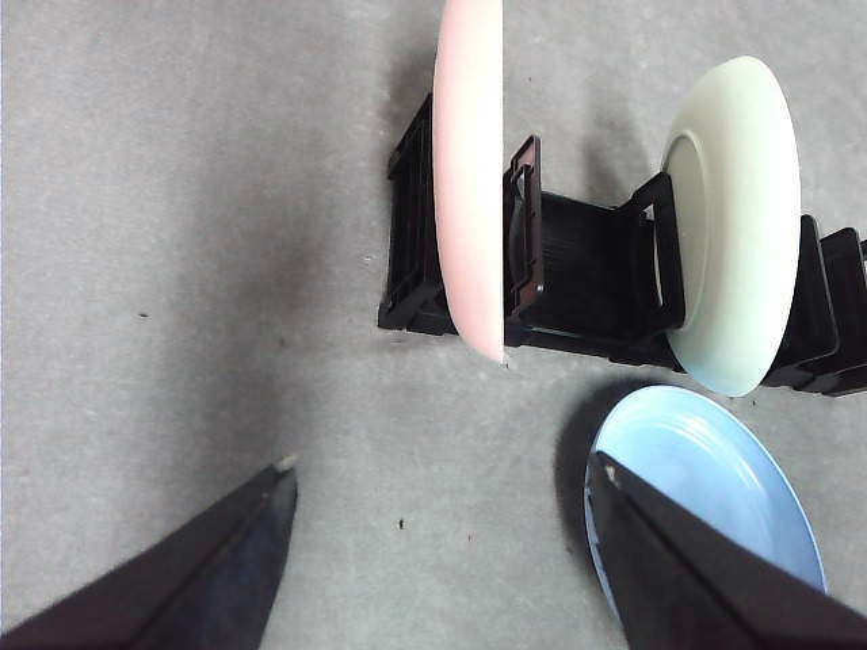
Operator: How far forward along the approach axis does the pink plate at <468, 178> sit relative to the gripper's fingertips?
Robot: ~13.8 cm.
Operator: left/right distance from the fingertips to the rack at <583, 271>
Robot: Right by 10.0 cm.
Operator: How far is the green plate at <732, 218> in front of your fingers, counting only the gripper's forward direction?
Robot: ~19.6 cm.
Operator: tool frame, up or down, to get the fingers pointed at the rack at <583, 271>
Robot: Down.
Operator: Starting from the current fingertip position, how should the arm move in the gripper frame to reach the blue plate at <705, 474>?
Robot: Right by 18.4 cm, then down by 18.2 cm, then forward by 26.9 cm.
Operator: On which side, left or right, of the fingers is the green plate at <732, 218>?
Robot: Right.
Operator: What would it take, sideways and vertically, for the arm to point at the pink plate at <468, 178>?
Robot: Right by 0.8 cm, then up by 4.1 cm.
